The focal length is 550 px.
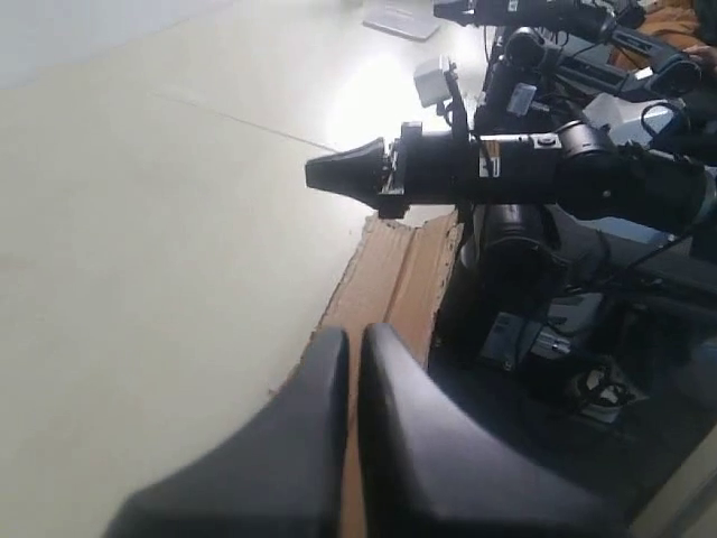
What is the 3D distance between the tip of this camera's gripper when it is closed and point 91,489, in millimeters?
380

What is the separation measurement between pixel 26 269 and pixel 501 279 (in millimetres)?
479

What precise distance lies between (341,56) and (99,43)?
0.533 m

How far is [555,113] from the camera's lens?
125.5 centimetres

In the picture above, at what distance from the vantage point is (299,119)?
1001 millimetres

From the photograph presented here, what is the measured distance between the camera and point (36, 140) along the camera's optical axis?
784 millimetres

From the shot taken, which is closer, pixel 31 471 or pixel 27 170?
pixel 31 471

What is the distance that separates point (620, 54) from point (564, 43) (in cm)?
17.7

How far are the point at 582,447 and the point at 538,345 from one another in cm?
10.0

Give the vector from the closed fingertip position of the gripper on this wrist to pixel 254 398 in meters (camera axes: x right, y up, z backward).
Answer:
(-0.093, -0.107, -0.378)

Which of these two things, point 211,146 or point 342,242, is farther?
point 211,146

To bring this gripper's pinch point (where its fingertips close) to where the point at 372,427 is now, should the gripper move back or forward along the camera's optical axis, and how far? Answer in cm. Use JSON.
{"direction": "back", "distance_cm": 2.5}

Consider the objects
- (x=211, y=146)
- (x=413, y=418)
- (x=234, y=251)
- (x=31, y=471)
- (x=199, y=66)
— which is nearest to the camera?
(x=413, y=418)

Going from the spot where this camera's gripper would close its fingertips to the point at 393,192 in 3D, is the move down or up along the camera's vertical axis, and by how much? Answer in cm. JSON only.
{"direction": "up", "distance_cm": 7.2}

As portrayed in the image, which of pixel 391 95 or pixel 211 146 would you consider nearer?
pixel 211 146

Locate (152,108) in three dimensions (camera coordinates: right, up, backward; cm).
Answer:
(-34.2, 22.9, -93.4)

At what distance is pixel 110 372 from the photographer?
49.3 cm

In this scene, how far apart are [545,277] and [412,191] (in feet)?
0.477

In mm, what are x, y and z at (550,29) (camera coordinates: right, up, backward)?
(393, 433, -1125)

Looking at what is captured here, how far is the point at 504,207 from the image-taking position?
19.89 inches

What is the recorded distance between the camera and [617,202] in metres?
0.452

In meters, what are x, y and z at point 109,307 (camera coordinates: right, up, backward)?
(-0.247, -0.063, -0.555)

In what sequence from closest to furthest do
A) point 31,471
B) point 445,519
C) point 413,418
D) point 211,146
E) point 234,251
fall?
point 445,519 < point 413,418 < point 31,471 < point 234,251 < point 211,146

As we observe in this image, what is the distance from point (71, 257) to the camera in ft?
1.979

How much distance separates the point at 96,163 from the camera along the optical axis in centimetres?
76.5

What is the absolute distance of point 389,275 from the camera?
0.680 m

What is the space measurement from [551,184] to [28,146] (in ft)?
2.279
